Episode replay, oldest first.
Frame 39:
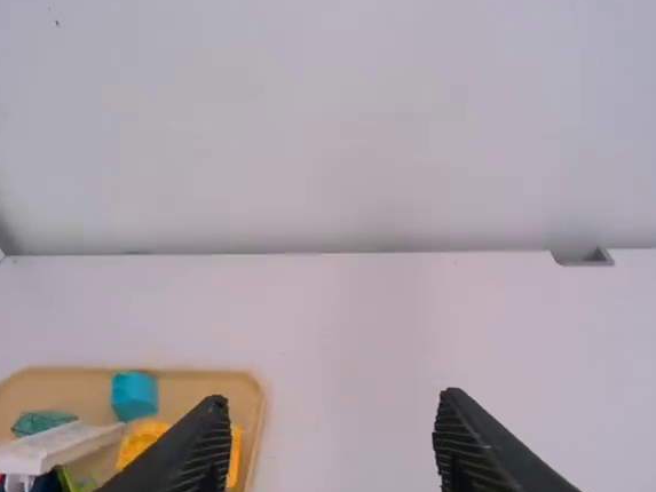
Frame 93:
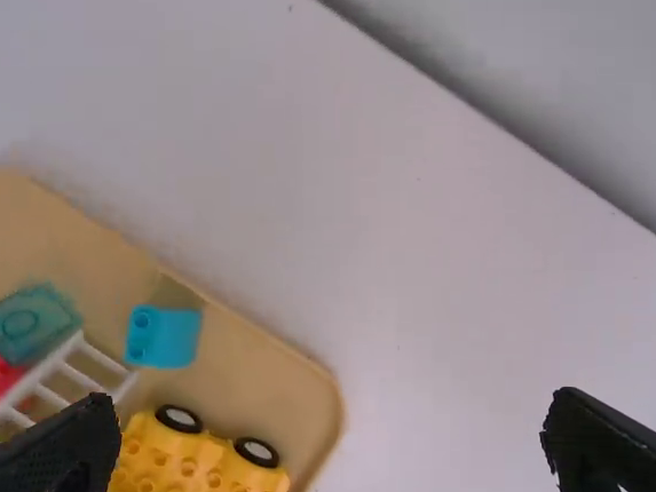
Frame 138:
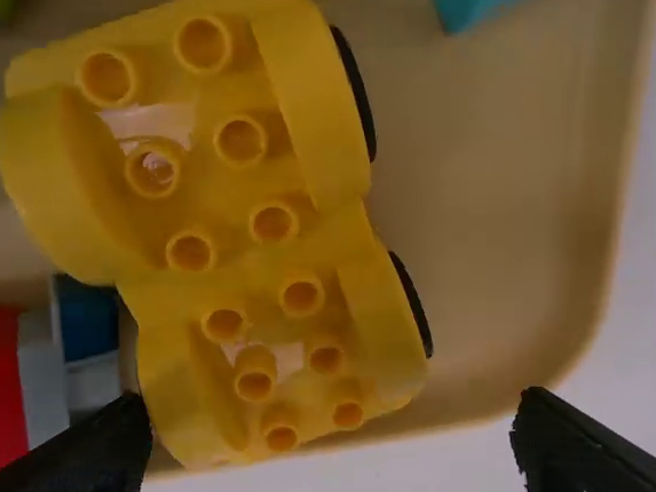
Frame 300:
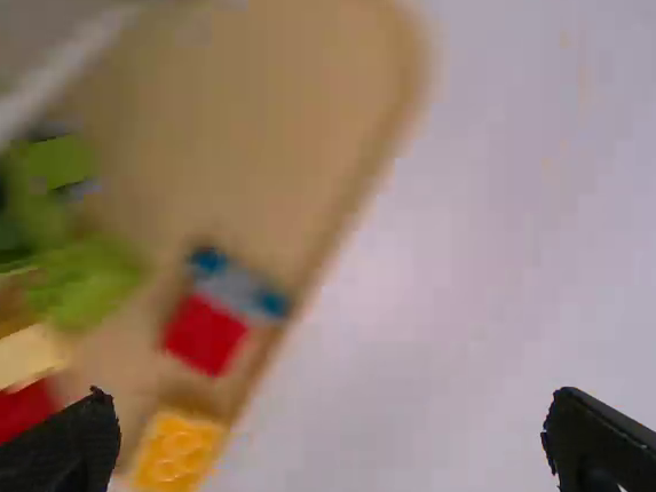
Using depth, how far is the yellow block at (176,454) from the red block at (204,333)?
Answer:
7 cm
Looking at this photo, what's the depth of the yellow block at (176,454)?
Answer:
Estimated at 23 cm.
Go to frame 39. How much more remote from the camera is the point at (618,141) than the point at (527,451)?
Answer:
Around 42 cm, I think.
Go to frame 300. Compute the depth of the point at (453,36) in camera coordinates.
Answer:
Roughly 20 cm.
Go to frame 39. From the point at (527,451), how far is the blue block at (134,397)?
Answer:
39 cm or so.
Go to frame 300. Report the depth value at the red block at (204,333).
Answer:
Estimated at 21 cm.
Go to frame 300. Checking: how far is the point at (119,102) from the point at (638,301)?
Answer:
approx 30 cm
